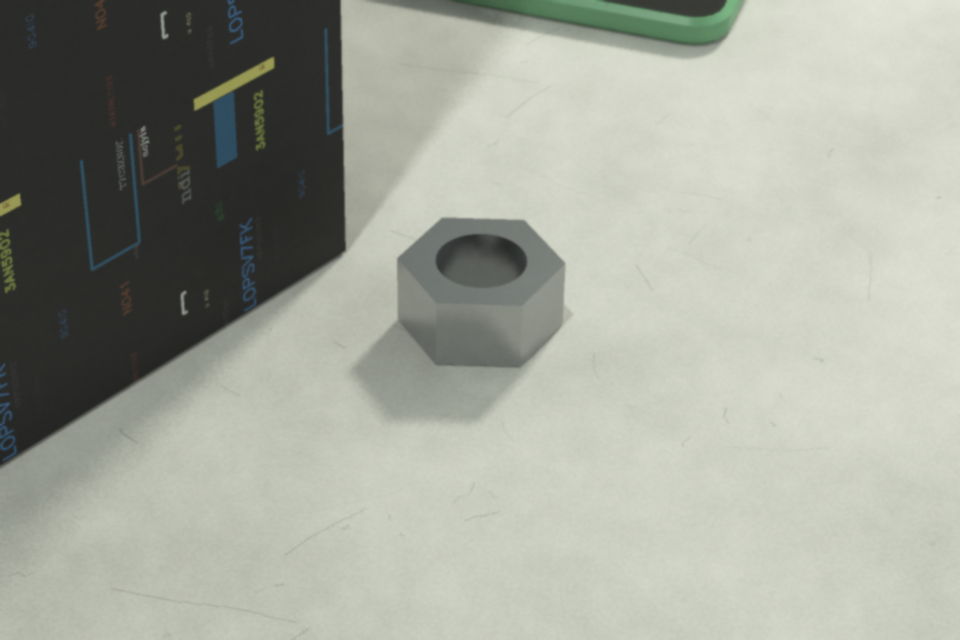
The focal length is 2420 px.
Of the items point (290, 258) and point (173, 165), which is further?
point (290, 258)

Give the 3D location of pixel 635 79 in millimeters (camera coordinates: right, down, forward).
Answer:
(40, -62, 624)

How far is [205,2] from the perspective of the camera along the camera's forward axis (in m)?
0.487

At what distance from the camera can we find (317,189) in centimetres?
54.2

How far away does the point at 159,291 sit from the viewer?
0.514 meters

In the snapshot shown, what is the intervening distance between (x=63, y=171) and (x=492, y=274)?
0.111m

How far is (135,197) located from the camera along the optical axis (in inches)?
19.50

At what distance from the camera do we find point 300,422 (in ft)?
1.681

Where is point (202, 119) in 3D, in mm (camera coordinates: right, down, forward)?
(-58, -42, 501)

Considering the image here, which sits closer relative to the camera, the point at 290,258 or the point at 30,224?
the point at 30,224

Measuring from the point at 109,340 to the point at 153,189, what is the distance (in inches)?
1.35

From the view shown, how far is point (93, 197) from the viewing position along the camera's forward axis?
0.486 meters

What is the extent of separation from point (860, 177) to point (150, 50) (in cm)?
19.3

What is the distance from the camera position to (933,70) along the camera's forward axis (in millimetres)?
630

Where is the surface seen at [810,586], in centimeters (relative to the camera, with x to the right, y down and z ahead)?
(6.5, 5.2, 47.5)

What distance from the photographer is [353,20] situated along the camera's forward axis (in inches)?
25.38

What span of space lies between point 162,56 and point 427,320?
3.35 inches

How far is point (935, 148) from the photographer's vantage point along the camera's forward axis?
60.0cm

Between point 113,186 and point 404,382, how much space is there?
0.079 metres
